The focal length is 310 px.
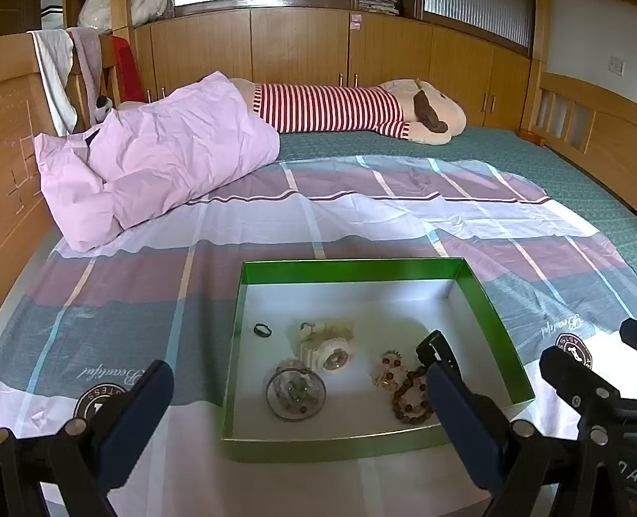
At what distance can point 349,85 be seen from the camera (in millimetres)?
1162

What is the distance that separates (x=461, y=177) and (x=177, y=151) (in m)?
0.70

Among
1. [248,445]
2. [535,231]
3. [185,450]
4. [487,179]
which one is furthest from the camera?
[487,179]

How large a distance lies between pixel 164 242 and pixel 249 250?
157 millimetres

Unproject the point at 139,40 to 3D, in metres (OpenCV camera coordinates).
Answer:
(-0.661, -0.851, 0.833)

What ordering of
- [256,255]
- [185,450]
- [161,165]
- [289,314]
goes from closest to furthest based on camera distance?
[185,450], [289,314], [256,255], [161,165]

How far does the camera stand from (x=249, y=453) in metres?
0.22

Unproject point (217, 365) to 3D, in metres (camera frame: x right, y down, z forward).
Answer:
(-0.111, 0.118, 0.320)

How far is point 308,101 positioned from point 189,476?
1059 millimetres

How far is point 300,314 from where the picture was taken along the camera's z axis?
0.38m

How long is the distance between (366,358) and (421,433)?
0.13 metres

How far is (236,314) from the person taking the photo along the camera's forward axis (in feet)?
0.96

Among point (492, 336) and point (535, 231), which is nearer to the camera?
point (492, 336)

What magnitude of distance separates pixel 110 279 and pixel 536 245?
799 mm

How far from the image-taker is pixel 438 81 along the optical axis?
3.967ft

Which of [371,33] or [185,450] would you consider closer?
[185,450]

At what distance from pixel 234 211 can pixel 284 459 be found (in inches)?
18.07

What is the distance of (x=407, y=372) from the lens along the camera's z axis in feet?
1.05

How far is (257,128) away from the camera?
687mm

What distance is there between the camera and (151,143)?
53.7 cm

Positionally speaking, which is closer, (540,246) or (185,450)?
(185,450)

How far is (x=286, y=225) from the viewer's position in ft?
1.79

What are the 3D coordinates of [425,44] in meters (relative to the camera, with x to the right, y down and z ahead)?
(0.489, -0.952, 1.091)
